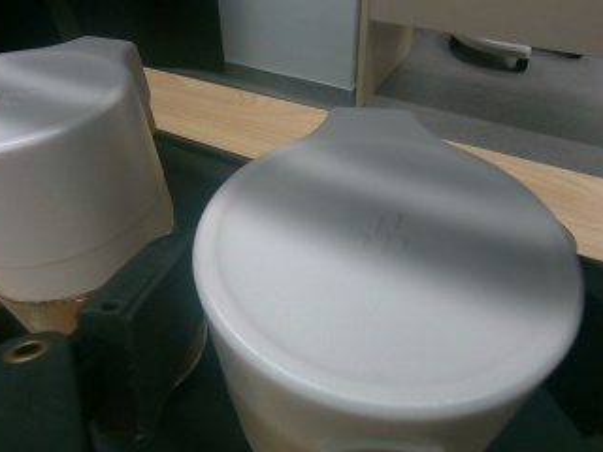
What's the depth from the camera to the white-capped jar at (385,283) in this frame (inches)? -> around 2.5 inches
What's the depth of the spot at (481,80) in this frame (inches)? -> around 69.4 inches
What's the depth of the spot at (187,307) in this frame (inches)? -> around 3.4 inches
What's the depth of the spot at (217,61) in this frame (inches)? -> around 68.4 inches
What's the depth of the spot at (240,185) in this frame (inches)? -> around 3.2 inches
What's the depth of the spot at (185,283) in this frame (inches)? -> around 3.3 inches
